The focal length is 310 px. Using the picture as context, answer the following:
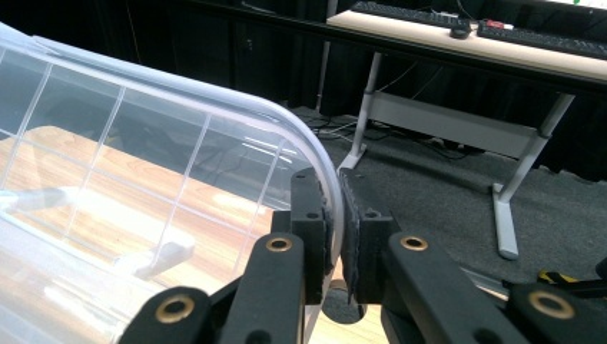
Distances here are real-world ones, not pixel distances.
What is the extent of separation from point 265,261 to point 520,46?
121.7cm

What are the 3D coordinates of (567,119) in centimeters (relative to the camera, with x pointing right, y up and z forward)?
(139.0, 27.4, 162.1)

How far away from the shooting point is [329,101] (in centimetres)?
202.9

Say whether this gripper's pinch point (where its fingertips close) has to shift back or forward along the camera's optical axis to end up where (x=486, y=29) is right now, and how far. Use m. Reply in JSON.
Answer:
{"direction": "forward", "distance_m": 0.964}

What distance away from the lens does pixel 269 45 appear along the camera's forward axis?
1641mm

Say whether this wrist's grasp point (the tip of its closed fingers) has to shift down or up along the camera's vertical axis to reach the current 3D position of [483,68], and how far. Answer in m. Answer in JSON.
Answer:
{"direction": "up", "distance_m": 0.281}

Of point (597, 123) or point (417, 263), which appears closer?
point (417, 263)

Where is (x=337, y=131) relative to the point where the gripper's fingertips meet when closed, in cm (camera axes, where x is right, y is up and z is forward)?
(20.5, 26.1, 183.9)

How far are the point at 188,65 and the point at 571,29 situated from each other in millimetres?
1595

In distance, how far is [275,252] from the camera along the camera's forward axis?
6.9 centimetres

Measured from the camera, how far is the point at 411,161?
1.77m

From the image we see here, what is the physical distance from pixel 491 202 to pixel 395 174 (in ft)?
1.58

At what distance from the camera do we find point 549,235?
1.39 meters

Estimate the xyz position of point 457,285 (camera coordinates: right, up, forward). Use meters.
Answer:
(0.030, -0.022, 0.060)

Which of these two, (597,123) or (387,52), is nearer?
(387,52)

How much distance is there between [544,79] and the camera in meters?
0.79

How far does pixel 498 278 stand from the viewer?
1.18 meters

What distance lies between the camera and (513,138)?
1386mm

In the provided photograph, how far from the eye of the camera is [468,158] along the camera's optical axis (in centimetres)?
184.5

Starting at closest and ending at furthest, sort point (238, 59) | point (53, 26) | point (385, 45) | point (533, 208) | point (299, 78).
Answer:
point (385, 45) < point (53, 26) < point (238, 59) < point (533, 208) < point (299, 78)

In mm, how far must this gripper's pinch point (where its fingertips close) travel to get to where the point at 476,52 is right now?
938

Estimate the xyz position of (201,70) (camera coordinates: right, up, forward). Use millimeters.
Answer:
(-479, 475, 1463)

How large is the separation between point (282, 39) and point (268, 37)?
7.29 inches

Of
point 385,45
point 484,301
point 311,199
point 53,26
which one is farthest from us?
point 53,26

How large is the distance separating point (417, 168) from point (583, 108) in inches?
34.03

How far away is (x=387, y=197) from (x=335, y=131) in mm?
622

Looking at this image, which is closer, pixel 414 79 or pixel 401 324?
pixel 401 324
